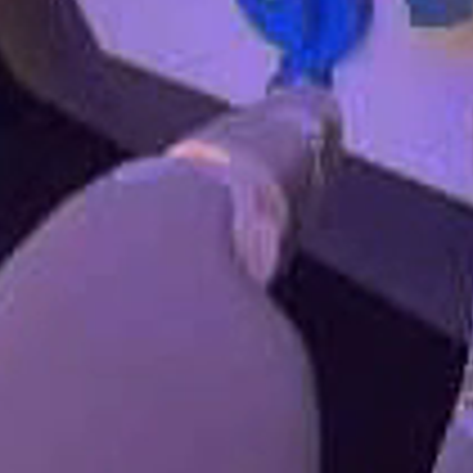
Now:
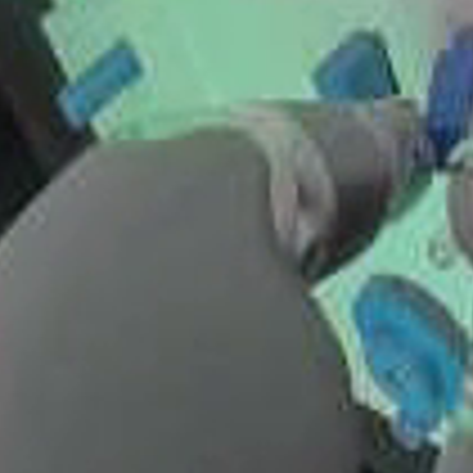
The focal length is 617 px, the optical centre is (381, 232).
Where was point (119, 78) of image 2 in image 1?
out of view
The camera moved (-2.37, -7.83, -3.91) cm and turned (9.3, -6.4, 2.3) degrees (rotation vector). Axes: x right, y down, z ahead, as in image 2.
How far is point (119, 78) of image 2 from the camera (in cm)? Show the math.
Same point in image 1: out of view, so can't triangulate
Depth by eye ≈ 25.2 cm
